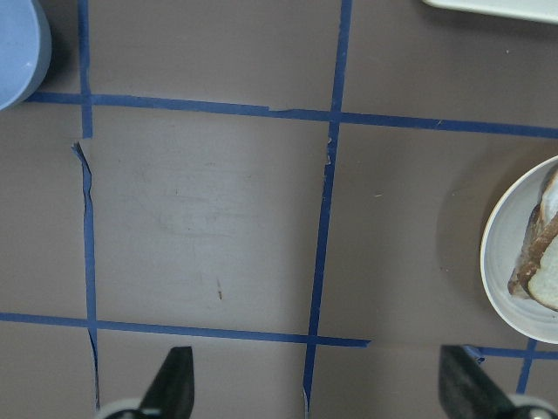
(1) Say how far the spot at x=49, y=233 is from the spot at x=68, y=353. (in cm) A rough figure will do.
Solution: 14 cm
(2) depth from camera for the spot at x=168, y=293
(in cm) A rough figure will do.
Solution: 43 cm
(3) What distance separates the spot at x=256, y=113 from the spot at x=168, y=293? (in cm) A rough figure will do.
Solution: 21 cm
